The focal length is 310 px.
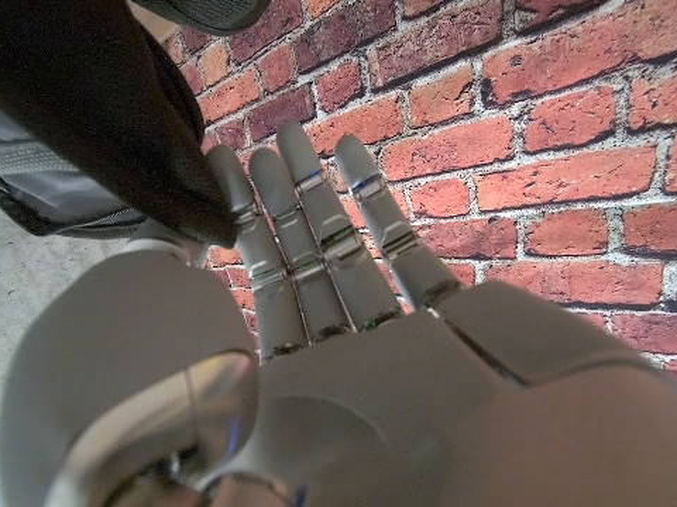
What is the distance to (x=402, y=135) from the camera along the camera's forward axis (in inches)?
21.02

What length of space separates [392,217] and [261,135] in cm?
63.0

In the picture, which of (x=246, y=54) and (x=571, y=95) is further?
(x=246, y=54)

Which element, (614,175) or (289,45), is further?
(289,45)

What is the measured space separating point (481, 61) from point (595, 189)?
0.21 m

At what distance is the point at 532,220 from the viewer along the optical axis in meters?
0.50

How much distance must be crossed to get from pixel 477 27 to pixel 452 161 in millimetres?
157

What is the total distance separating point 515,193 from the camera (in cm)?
49.7

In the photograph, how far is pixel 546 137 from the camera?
0.46 metres

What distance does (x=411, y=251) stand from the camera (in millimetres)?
112

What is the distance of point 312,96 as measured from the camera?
588mm

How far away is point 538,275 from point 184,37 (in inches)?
31.98

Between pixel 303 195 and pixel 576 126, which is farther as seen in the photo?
pixel 576 126

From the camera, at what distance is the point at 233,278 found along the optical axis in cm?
91.3

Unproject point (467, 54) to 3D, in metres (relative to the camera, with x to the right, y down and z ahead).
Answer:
(0.169, -0.248, 0.463)

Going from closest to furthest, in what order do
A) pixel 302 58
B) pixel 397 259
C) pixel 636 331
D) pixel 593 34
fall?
pixel 397 259
pixel 593 34
pixel 636 331
pixel 302 58

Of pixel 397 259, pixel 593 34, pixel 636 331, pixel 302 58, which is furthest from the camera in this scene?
pixel 302 58

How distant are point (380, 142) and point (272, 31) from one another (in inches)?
11.23

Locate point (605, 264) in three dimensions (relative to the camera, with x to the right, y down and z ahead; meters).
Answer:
(0.344, 0.014, 0.471)

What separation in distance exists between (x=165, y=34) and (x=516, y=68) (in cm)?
67.4

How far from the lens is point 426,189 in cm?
54.8

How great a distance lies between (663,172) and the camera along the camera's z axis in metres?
0.42

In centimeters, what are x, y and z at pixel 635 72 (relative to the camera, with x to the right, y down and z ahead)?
(32.0, -18.3, 40.5)
